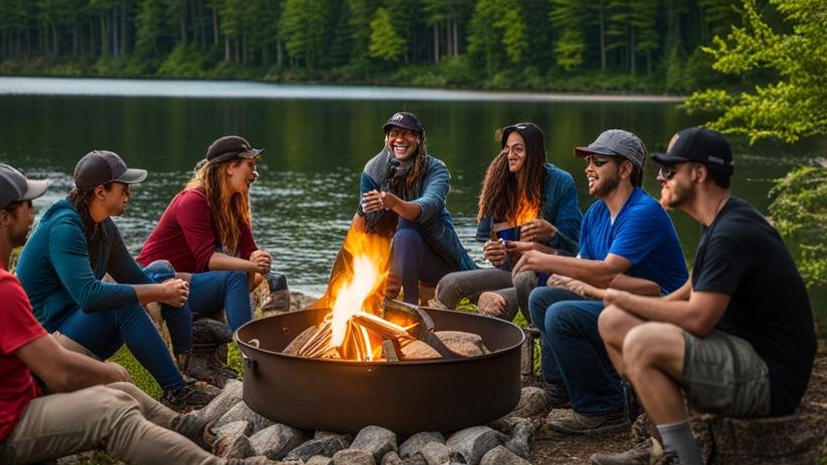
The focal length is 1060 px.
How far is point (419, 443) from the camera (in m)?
6.180
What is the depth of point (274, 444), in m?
6.352
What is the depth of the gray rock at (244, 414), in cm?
683.6
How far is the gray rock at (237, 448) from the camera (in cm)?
627.0
